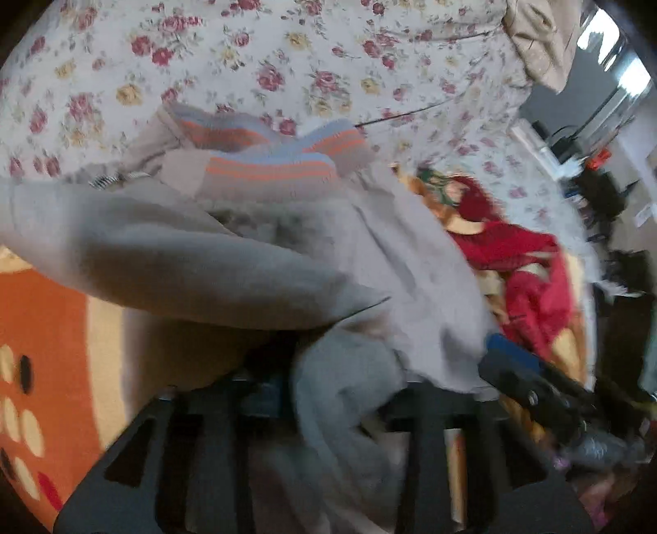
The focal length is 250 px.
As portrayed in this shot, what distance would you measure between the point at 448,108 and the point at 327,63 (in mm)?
205

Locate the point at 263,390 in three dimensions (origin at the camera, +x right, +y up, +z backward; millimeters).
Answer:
(-20, -40, -75)

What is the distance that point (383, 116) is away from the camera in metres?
0.26

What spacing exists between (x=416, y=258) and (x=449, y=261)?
3.3 cm

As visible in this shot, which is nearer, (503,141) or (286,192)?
(286,192)

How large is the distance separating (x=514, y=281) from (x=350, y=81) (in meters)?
0.31

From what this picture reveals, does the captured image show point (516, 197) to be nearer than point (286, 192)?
No

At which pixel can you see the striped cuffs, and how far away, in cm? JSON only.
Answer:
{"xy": [271, 164], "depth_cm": 17.5}

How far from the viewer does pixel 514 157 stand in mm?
338

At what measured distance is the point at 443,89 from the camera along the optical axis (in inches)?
10.79

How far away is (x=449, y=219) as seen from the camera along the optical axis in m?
0.29

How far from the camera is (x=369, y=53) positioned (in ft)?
0.72

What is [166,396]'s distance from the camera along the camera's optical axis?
2.52 inches

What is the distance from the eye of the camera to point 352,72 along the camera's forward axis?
0.22 m

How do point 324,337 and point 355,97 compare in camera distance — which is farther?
point 355,97

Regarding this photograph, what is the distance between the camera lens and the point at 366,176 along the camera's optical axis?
0.673ft

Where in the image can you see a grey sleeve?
[206,263]

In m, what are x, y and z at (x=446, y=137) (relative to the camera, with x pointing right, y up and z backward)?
(0.190, 0.208, -0.328)

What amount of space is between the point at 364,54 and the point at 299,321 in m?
0.31
